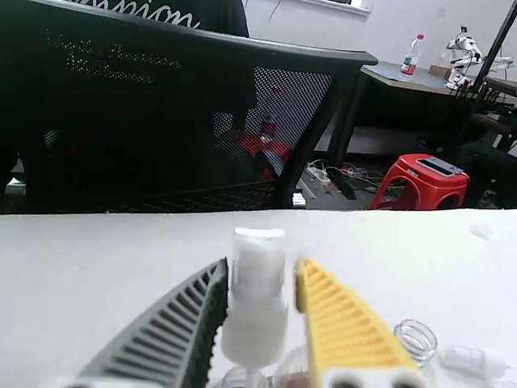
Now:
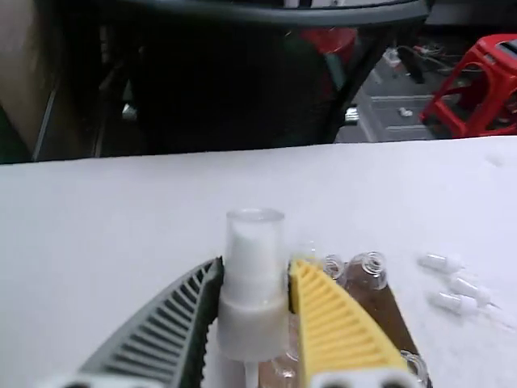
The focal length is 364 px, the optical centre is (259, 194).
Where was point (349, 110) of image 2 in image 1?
[295, 194]
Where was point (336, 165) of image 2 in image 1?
[293, 233]
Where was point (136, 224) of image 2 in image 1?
out of view
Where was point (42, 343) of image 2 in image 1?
out of view
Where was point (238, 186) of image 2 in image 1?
[156, 259]
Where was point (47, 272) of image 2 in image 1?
out of view
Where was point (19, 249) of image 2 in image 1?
out of view
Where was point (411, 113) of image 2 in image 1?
hidden
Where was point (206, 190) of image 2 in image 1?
[103, 265]
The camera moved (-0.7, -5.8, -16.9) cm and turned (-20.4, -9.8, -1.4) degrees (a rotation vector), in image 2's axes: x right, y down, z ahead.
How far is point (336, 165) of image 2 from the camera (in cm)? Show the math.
In image 1: (293, 233)
Lens distortion: small
Corrected for the turn = (293, 233) rotated by (20.4, 9.8, 1.4) degrees = (361, 102)
Disparity in y = 102 − 165 = -63 px
Pixels from centre = 102 − 194 = -92 px
Depth = (focal length × move down − pixels from centre × move ahead) / disparity = (364 × (-5.8) − (-92) × (-16.9)) / (-63) = (-2111.2 − 1554.8) / (-63) = -3666 / (-63) = 58.2 cm
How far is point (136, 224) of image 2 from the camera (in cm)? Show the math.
In image 1: out of view, so can't triangulate
Depth by eye ≈ 48.8 cm
